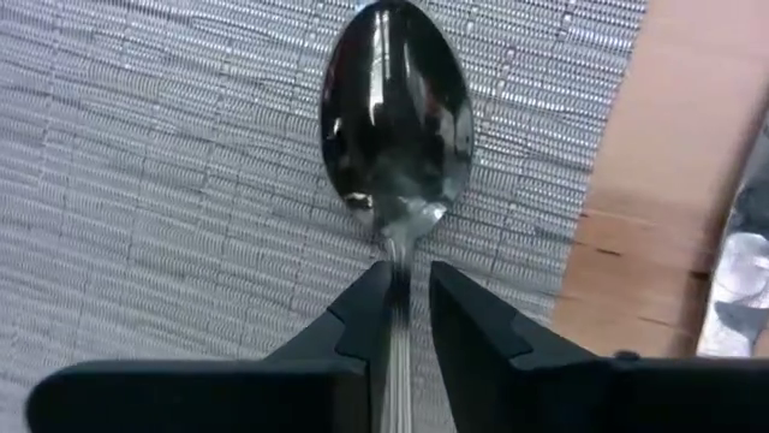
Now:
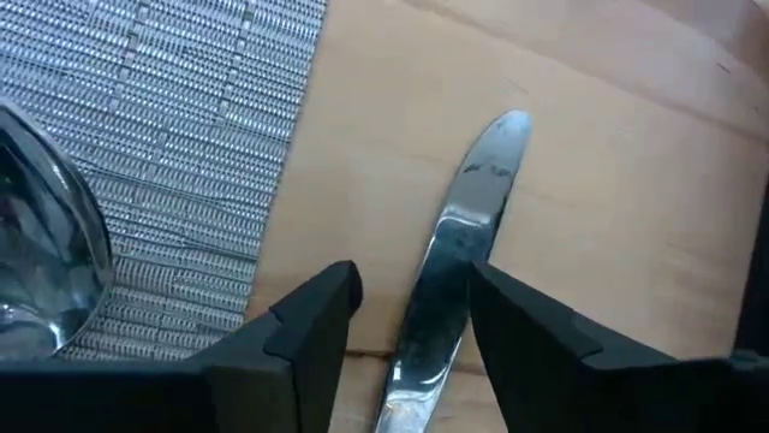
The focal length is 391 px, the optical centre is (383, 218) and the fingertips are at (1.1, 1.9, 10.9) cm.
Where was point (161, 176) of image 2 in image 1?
[508, 91]
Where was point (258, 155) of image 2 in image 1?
[599, 68]
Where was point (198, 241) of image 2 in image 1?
[540, 151]
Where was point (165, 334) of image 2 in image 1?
[507, 235]
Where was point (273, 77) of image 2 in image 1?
out of view
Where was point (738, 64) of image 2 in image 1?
out of view
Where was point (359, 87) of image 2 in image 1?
out of view
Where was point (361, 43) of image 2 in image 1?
out of view
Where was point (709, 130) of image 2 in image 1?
out of view
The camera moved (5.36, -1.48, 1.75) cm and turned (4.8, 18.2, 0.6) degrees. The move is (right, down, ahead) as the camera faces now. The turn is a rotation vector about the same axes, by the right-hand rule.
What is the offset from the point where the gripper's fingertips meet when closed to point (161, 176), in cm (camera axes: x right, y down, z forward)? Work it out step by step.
In image 1: (508, 91)
Lens distortion: small
With the camera's turn undone = (508, 91) rotated by (-4.8, -18.2, -0.6) degrees = (377, 131)
Disparity in x = 377 - 161 = 216 px
Pixels from centre = 377 - 383 = -6 px
Depth = (focal length · move right - pixels from centre · move ahead) / disparity = (391 · 5.36 - (-6) · 1.75) / 216 = (2095.76 - (-10.5)) / 216 = 2106.26 / 216 = 9.8 cm
Right of the camera = (x - centre x) · depth / focal length = (161 - 383) · 9.8 / 391 = -5.6 cm
Down from the camera = (y - centre y) · depth / focal length = (176 - 218) · 9.8 / 391 = -1.1 cm
From the fingertips = (right, down, depth) - fingertips = (-5.6, -1.1, 9.8) - (1.1, 1.9, 10.9) = (-6.7, -3.0, -1.1) cm
Would closing now pinch that exact spot? no
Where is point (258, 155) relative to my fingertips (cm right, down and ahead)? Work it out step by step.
In image 1: (599, 68)
Lens distortion: small
With the camera's turn undone = (599, 68) rotated by (-4.8, -18.2, -0.6) degrees = (452, 117)
Disparity in x = 452 - 258 = 194 px
Pixels from centre = 452 - 383 = 69 px
Depth = (focal length · move right - pixels from centre · move ahead) / disparity = (391 · 5.36 - 69 · 1.75) / 194 = (2095.76 - 120.75) / 194 = 1975.01 / 194 = 10.2 cm
Right of the camera = (x - centre x) · depth / focal length = (258 - 383) · 10.2 / 391 = -3.3 cm
Down from the camera = (y - centre y) · depth / focal length = (155 - 218) · 10.2 / 391 = -1.6 cm
From the fingertips = (right, down, depth) - fingertips = (-3.3, -1.6, 10.2) - (1.1, 1.9, 10.9) = (-4.4, -3.5, -0.7) cm
Would closing now pinch that exact spot? no
